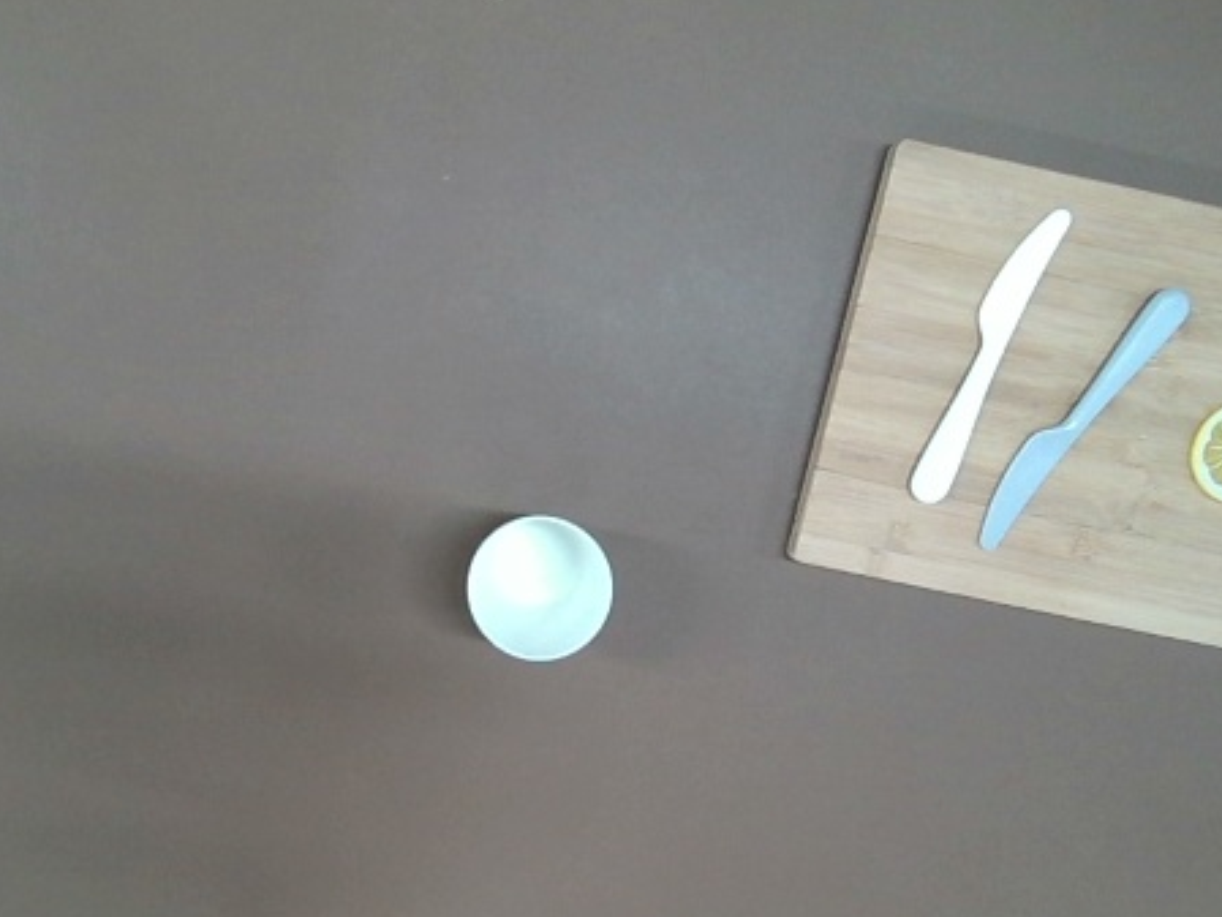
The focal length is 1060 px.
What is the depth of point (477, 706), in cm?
65.0
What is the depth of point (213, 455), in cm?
61.9
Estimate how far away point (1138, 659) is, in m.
0.642
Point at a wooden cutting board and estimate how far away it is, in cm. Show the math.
Pixel: (1122, 540)
Opposite edges: (1061, 614), (1151, 194)
Span in pixels = √((1151 - 1061)² + (614 - 194)²) = 430 px
Real span ≈ 24.1 cm
Depth = focal length × real span / span in pixels = 1060 × 24.1 / 430 = 59.4 cm
